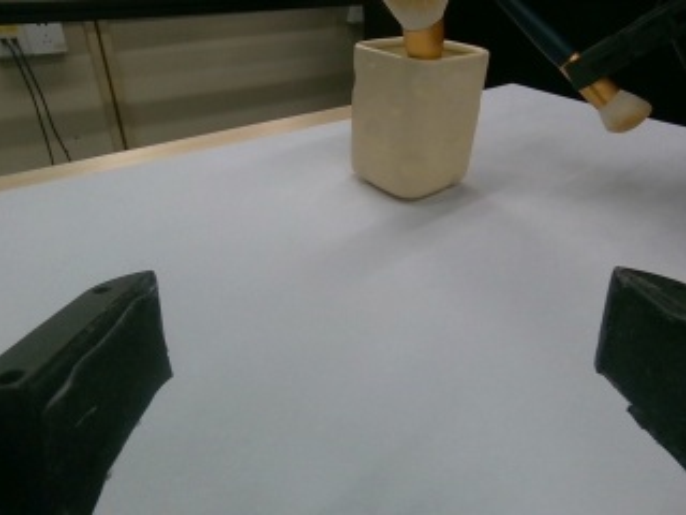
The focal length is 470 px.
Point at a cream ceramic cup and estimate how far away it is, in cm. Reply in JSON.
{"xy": [414, 95], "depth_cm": 32.4}
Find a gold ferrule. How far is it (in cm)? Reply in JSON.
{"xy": [423, 41], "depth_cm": 30.4}
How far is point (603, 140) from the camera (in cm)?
50.5
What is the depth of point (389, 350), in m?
0.238
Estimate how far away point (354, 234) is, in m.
0.333
